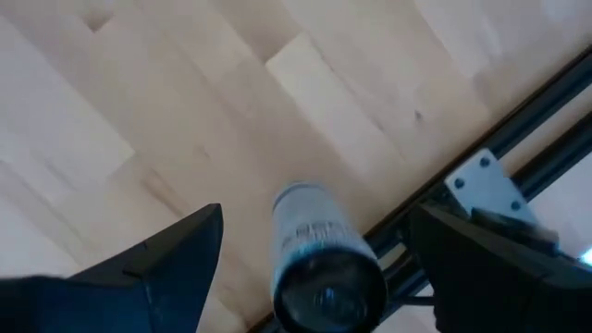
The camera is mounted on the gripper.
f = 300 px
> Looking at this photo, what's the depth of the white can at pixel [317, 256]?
The distance from the camera to the white can at pixel [317, 256] is 14.0 cm.
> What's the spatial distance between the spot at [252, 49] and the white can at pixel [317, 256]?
The real-world distance between the spot at [252, 49] and the white can at pixel [317, 256] is approximately 19.8 cm.
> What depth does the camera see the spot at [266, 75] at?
The distance between the lens and the spot at [266, 75] is 26.9 cm.
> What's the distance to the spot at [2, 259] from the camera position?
From the lens, the spot at [2, 259] is about 28.3 cm away.
